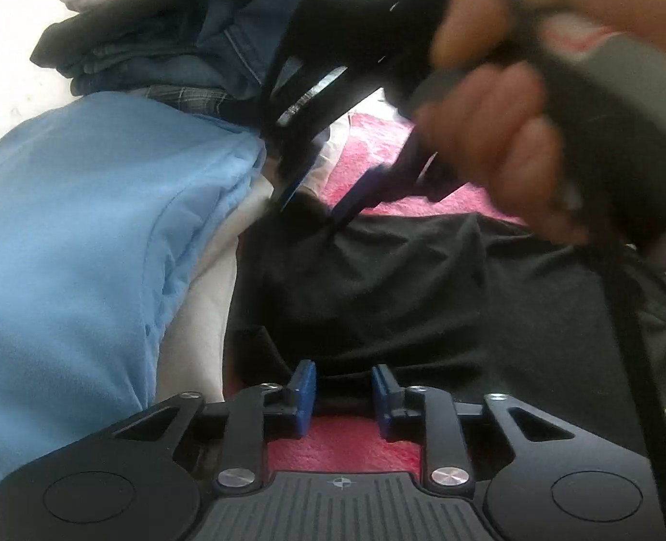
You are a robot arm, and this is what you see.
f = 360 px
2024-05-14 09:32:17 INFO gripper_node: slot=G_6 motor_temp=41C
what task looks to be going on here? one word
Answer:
folding
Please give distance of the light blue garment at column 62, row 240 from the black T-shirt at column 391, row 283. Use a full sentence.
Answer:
Between the light blue garment at column 62, row 240 and the black T-shirt at column 391, row 283, the distance is 169 mm.
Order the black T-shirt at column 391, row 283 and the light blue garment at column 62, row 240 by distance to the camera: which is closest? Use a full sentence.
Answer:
Of the black T-shirt at column 391, row 283 and the light blue garment at column 62, row 240, the camera is closer to the light blue garment.
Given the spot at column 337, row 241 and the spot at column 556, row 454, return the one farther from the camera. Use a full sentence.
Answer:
Measured from the camera, the farther of the spot at column 337, row 241 and the spot at column 556, row 454 is the spot at column 337, row 241.
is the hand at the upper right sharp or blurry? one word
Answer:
blurry
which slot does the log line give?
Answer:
G_6
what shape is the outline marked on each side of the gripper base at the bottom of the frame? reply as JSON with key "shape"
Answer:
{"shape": "oval"}
